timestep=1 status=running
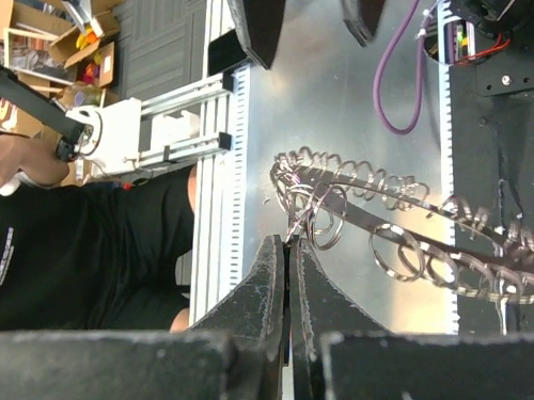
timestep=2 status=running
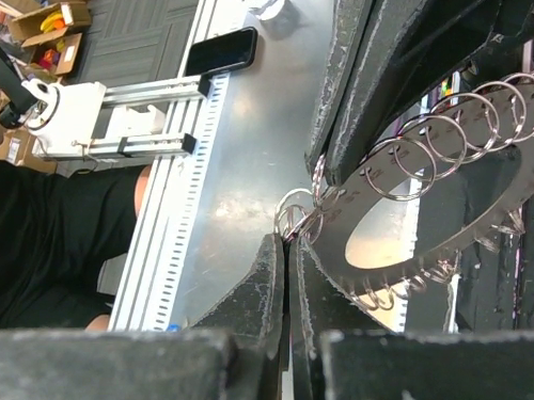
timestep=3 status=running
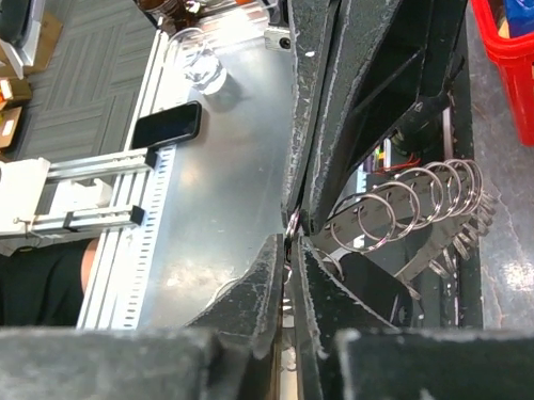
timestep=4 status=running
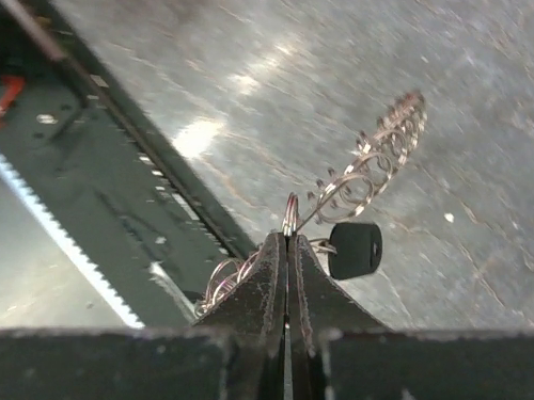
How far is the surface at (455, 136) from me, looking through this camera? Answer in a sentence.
The camera is 38.1 cm from the surface at (455, 136).
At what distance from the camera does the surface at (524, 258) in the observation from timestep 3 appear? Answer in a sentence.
It's about 50.8 cm away.
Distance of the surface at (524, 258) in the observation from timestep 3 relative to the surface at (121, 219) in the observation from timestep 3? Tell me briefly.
Around 60.8 cm, point to point.
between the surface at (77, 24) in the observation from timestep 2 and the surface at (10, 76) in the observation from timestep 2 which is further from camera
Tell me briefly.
The surface at (77, 24) in the observation from timestep 2.
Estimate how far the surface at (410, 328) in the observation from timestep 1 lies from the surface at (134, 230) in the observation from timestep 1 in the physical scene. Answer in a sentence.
They're about 70.6 cm apart.
